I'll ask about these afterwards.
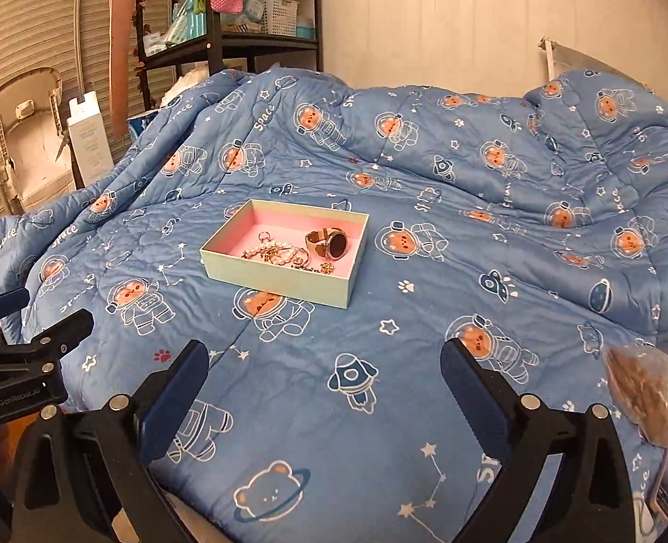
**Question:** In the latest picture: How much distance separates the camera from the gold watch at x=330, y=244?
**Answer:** About 39.2 cm from the camera.

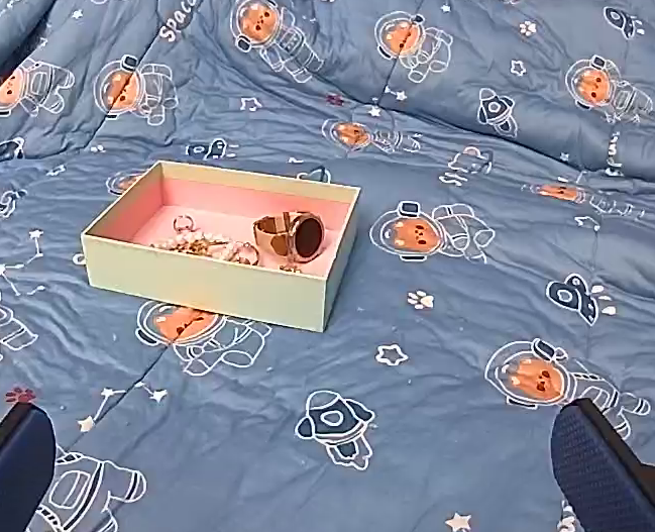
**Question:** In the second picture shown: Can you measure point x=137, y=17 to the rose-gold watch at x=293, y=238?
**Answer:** That's roughly 39.6 cm.

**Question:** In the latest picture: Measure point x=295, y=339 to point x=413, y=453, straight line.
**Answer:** Straight line: 13.1 cm.

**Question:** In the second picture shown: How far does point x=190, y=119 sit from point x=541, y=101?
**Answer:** Estimated: 43.6 cm.

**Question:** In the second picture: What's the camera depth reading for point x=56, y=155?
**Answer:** Roughly 68.4 cm.

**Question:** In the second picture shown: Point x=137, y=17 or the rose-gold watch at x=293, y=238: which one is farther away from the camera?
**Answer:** Point x=137, y=17, it's more distant.

